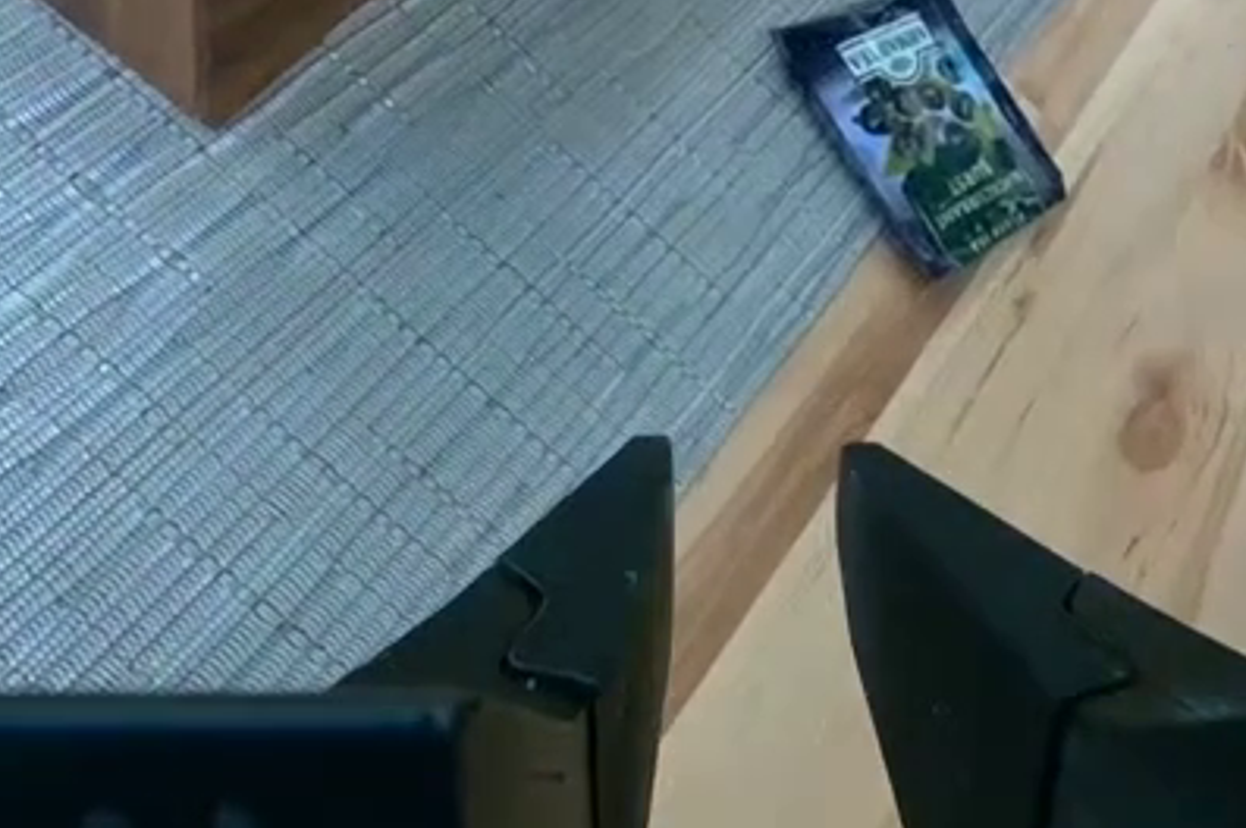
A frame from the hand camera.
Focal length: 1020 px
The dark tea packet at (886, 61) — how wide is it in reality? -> roughly 7 cm
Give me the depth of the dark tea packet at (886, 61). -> Depth: 27 cm.
